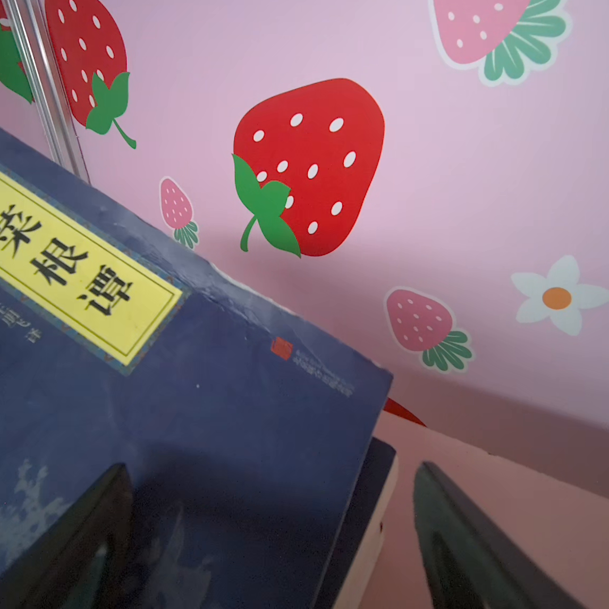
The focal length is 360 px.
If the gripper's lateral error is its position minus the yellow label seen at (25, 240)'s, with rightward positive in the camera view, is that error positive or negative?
positive
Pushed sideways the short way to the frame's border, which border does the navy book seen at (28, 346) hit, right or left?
left
